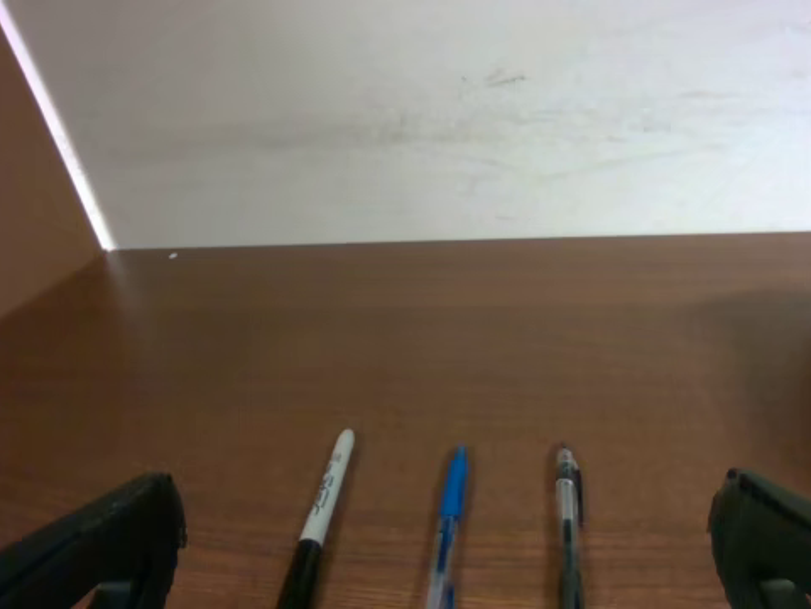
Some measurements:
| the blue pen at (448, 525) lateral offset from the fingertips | left by 0.4 cm |
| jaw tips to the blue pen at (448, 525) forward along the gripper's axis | 13.8 cm |
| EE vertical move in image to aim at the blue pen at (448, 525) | down |
